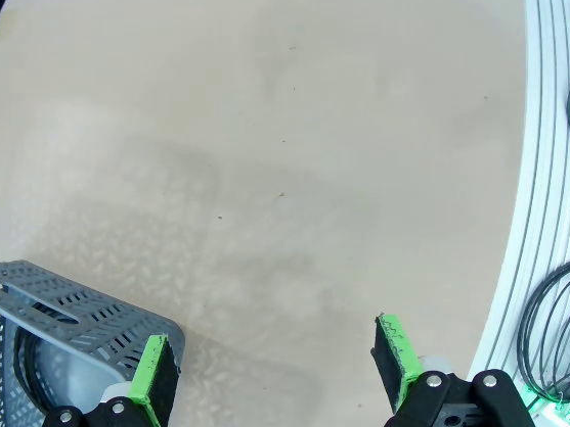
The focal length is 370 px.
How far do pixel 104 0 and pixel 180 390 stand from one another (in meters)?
0.391

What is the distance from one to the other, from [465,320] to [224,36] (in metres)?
0.330

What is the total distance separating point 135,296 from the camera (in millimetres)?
302

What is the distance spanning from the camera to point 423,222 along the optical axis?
295 mm

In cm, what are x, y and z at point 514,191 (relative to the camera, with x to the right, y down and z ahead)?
(20.9, -2.1, 29.3)

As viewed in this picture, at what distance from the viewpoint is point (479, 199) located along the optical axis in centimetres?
29.4

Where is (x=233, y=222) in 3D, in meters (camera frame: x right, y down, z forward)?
(-0.042, 0.007, 0.299)

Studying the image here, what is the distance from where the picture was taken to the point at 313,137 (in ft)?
0.976

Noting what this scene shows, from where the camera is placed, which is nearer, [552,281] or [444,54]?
[444,54]

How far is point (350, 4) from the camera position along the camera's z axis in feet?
0.971

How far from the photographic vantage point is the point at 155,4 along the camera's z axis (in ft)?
0.987

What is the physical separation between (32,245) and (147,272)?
0.132m

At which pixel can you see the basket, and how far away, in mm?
(37,328), 179 mm

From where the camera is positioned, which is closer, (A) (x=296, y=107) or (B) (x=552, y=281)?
(A) (x=296, y=107)

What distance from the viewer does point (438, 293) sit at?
0.968ft

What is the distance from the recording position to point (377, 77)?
0.296 metres

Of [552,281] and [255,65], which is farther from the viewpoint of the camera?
[552,281]

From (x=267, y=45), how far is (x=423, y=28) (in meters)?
0.144
